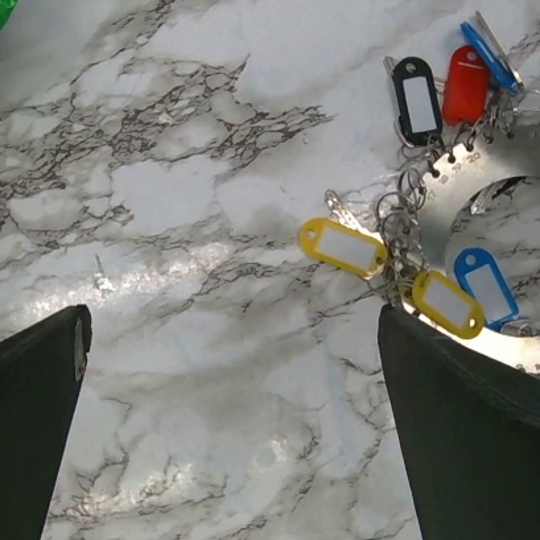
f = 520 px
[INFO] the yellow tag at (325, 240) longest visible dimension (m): 0.048
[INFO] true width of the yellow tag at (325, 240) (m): 0.022
